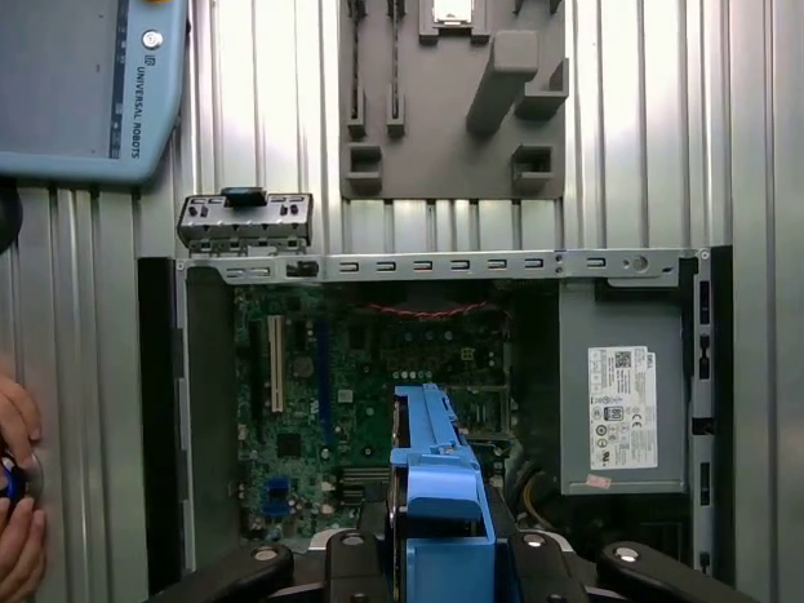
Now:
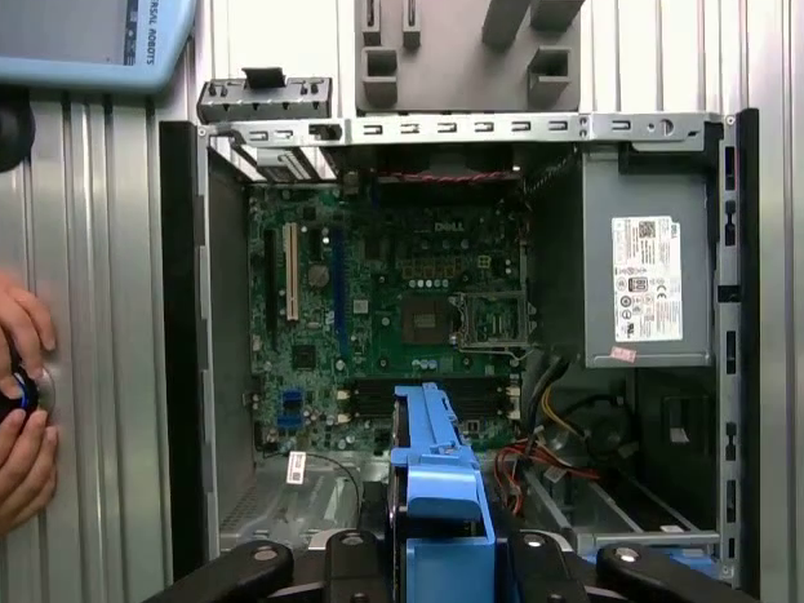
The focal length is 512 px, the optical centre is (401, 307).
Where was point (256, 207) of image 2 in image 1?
[241, 297]
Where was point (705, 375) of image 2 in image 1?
[680, 501]
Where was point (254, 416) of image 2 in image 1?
[241, 504]
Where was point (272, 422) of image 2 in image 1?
[259, 510]
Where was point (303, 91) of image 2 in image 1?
[283, 210]
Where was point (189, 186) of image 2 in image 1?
[167, 319]
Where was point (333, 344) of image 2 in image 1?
[318, 433]
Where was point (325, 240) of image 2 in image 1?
[310, 333]
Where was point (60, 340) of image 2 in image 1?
[45, 427]
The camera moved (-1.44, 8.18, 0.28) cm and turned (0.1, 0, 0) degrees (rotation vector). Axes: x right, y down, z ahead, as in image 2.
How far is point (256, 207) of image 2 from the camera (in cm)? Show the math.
Same point in image 1: (241, 297)
Lens distortion: small
Corrected for the turn = (241, 297) rotated by (-0.1, 0, 0) degrees = (241, 298)
Disparity in y = 298 - 207 = 91 px
Pixels from centre = 298 - 307 = -9 px
Depth = (focal length * move down - pixels from centre * move ahead) / disparity = (512 * 8.18 - (-9) * 0.28) / 91 = (4188.16 - (-2.52)) / 91 = 4190.68 / 91 = 46.1 cm
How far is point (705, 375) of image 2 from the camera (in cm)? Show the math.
Same point in image 1: (680, 501)
Lens distortion: small
Corrected for the turn = (680, 501) rotated by (-0.1, 0, 0) degrees = (680, 502)
Disparity in y = 502 - 375 = 127 px
Pixels from centre = 502 - 307 = 195 px
Depth = (focal length * move down - pixels from centre * move ahead) / disparity = (512 * 8.18 - 195 * 0.28) / 127 = (4188.16 - 54.6) / 127 = 4133.56 / 127 = 32.5 cm
